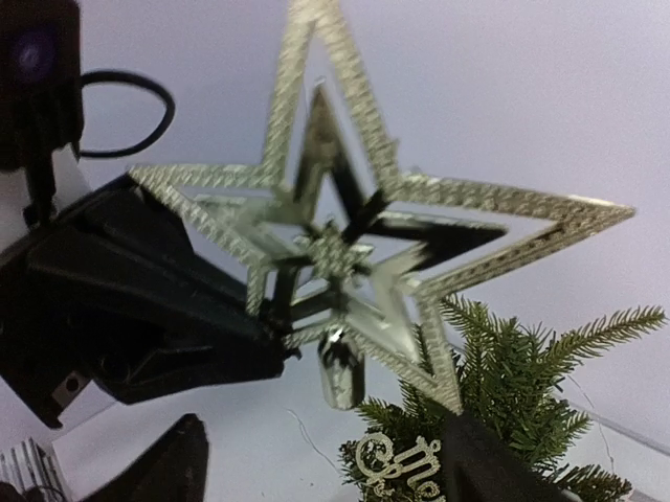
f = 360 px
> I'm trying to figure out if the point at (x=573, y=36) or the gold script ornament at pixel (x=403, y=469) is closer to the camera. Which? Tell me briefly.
Looks like the gold script ornament at pixel (x=403, y=469).
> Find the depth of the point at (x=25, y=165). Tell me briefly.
Close to 3.3 inches.
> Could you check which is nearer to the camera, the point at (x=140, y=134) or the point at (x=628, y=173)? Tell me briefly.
The point at (x=628, y=173) is in front.
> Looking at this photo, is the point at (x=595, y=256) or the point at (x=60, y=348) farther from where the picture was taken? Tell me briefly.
The point at (x=595, y=256), it's more distant.
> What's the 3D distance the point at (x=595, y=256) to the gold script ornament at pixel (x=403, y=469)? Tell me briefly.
~16.8 inches
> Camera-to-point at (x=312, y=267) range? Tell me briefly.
Around 3.3 inches.
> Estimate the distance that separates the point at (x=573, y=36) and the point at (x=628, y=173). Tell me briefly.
Just about 7.2 inches.
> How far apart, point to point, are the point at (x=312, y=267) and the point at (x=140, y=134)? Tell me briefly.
Around 19.4 inches.
